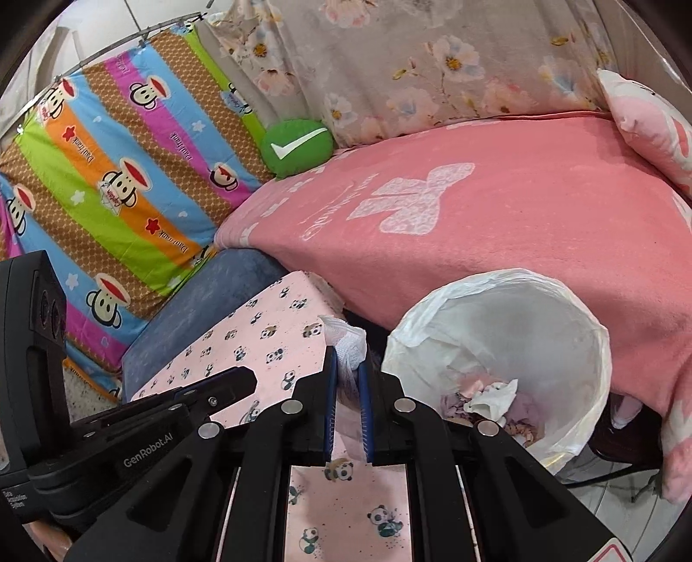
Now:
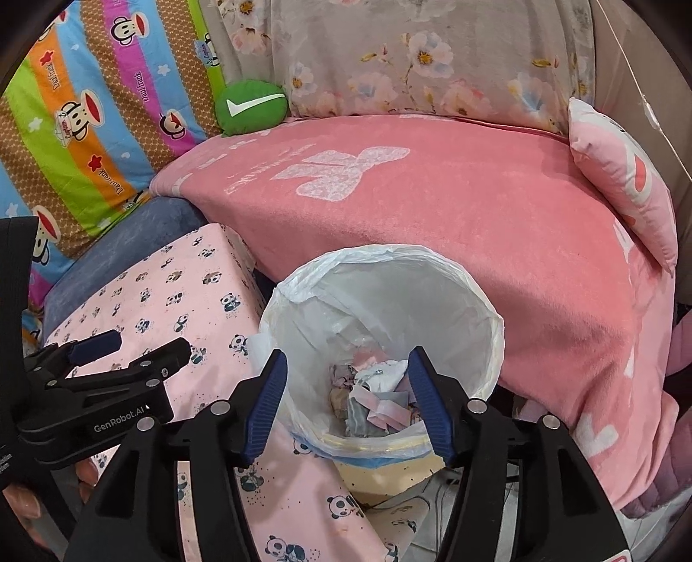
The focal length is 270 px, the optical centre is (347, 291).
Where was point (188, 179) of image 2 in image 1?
[256, 228]
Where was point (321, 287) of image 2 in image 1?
[432, 326]
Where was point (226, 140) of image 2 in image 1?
[281, 183]
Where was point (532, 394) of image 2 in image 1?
[629, 390]
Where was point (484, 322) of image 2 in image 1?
[589, 334]
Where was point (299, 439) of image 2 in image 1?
hidden
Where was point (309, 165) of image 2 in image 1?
[382, 198]
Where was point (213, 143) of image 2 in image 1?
[269, 188]
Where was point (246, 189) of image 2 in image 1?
[324, 233]
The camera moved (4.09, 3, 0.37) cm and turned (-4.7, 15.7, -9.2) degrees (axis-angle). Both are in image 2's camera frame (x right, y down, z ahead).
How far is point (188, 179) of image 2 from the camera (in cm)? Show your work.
Same point in image 1: (256, 228)
Lens distortion: too large to triangulate
Depth ≈ 68.7 cm
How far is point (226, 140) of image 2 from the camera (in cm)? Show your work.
Same point in image 1: (281, 183)
Lens distortion: too large to triangulate
Depth ≈ 95.8 cm
